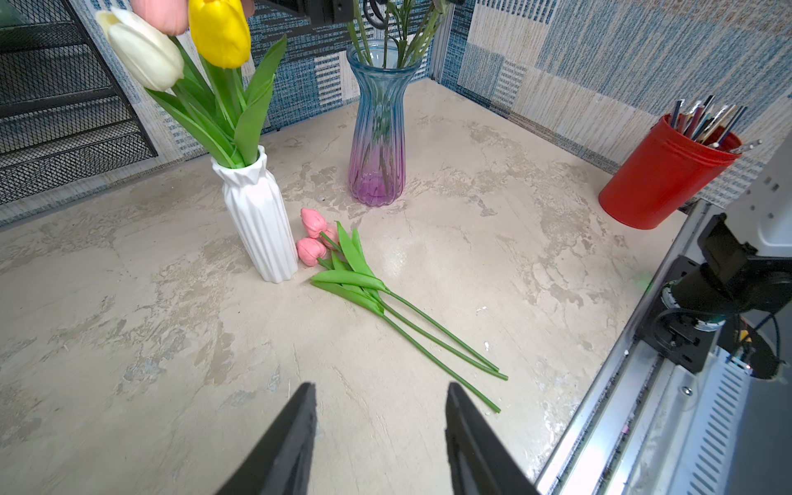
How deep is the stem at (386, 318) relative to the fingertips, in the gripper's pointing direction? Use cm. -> I'd say 22.2 cm.
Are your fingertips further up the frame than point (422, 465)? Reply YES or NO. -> YES.
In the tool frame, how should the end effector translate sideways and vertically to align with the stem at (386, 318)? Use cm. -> In gripper coordinates, pointing the fingers straight at the stem at (386, 318) calls for a shift of 0.4 cm to the right and 16.5 cm down.
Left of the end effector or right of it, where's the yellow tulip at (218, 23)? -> left
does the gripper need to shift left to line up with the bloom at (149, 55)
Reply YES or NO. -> YES
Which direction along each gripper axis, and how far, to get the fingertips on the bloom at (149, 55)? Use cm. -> The hand-frame displacement from the fingertips to the bloom at (149, 55) is 14.1 cm to the left, 10.6 cm up and 13.4 cm forward.
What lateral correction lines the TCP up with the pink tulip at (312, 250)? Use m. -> 0.103 m to the left, roughly.
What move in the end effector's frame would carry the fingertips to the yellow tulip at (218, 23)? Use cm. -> Move the gripper 9.0 cm to the left, 11.9 cm up and 12.3 cm forward.
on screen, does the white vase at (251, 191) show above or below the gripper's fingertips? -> In the picture, the white vase at (251, 191) is above the gripper's fingertips.
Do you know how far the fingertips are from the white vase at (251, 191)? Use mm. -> Around 251 mm to the white vase at (251, 191).
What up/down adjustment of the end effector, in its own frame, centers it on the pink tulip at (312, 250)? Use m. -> The up/down move of the end effector in its own frame that lines it up with the pink tulip at (312, 250) is 0.106 m down.
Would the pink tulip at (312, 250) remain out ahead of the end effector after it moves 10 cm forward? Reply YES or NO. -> YES
